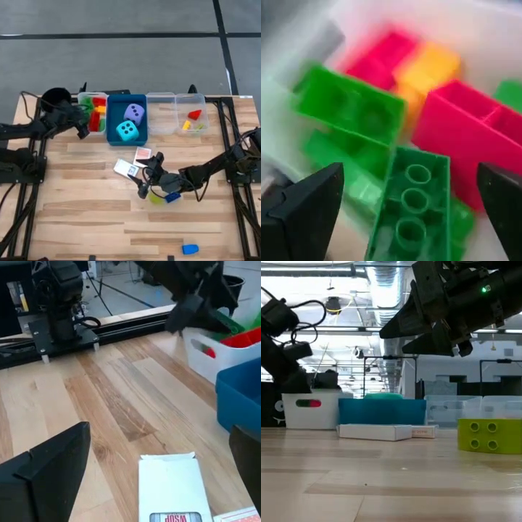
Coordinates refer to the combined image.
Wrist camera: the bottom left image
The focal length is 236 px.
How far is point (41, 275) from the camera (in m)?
0.411
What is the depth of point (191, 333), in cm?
38.8
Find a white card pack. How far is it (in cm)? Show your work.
Position in the image: (174, 487)
Opposite edges: (138, 486), (204, 486)
Apparent size = 204 - 138 = 66 px
Physical size ≈ 6.0 cm
Distance = focal length × physical size / apparent size = 236 × 6.0 / 66 = 21.5 cm
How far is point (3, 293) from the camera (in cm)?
74.8
